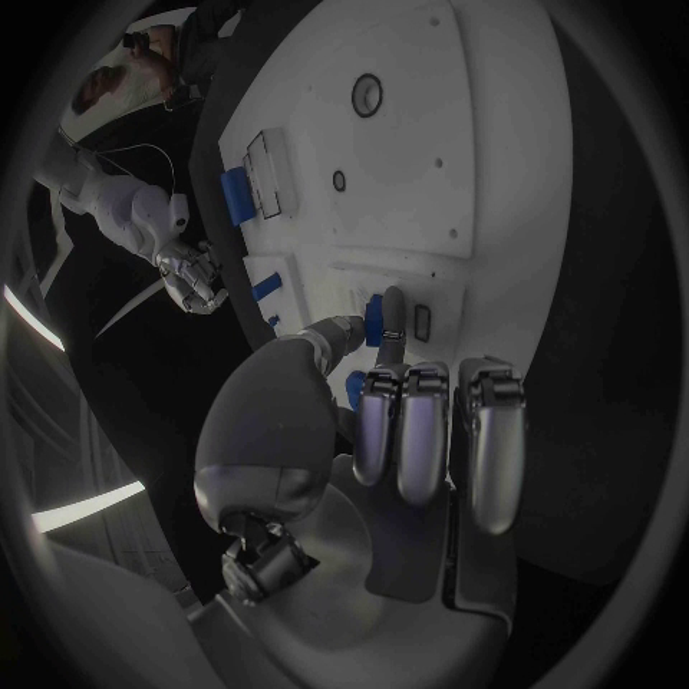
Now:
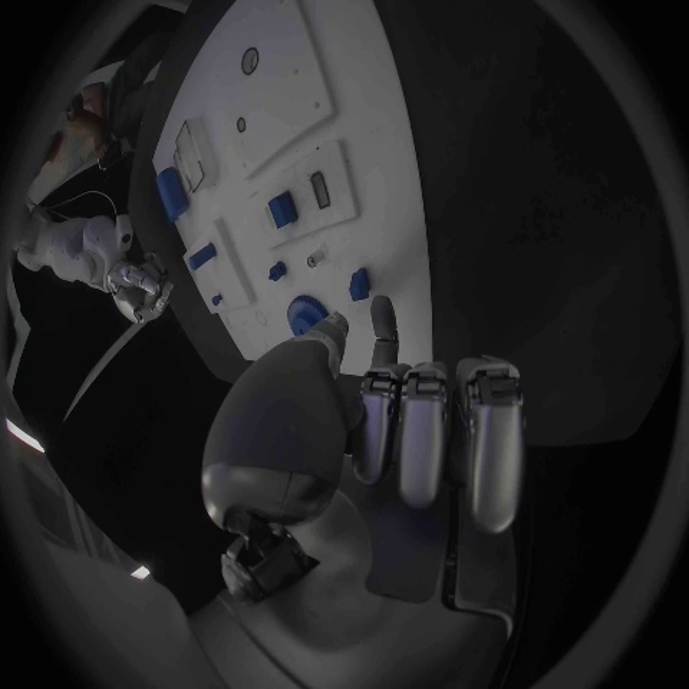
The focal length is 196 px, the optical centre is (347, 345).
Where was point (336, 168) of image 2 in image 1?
[448, 319]
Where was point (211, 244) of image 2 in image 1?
[277, 275]
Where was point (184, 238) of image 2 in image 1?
[247, 243]
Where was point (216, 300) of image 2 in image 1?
[272, 320]
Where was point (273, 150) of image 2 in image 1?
[377, 242]
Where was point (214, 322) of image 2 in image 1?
[265, 322]
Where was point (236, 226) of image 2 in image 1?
[309, 274]
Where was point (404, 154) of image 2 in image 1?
[521, 346]
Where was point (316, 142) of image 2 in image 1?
[433, 267]
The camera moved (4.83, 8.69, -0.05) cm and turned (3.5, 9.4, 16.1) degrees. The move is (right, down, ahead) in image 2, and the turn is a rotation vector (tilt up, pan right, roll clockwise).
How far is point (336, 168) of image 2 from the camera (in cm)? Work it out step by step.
Same point in image 1: (448, 319)
Lens distortion: too large to triangulate
Depth ≈ 12.6 cm
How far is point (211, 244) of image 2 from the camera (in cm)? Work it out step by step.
Same point in image 1: (277, 275)
Lens distortion: too large to triangulate
Depth ≈ 21.7 cm
